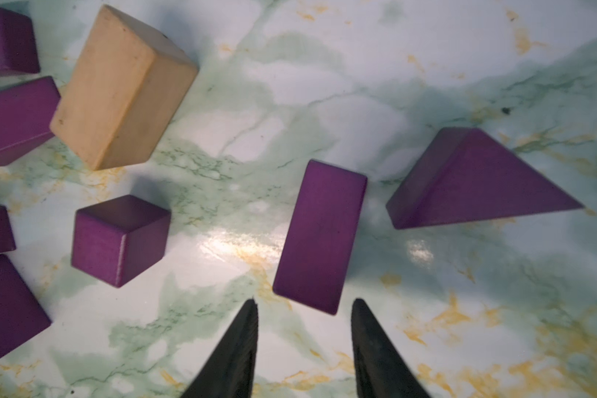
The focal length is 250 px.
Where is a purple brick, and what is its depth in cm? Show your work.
Position in the image: (320, 236)
Opposite edges: (288, 228), (352, 245)
Span in the image = √((352 - 288)² + (245 - 228)²) = 66 px
Actual span ≈ 3.0 cm
Depth = focal length · actual span / span in the image = 250 · 3.0 / 66 = 11.4 cm
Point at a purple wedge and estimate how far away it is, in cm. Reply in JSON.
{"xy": [465, 182], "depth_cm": 8.4}
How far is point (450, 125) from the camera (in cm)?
10.9
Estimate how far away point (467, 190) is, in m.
0.085
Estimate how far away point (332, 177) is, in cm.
11.6
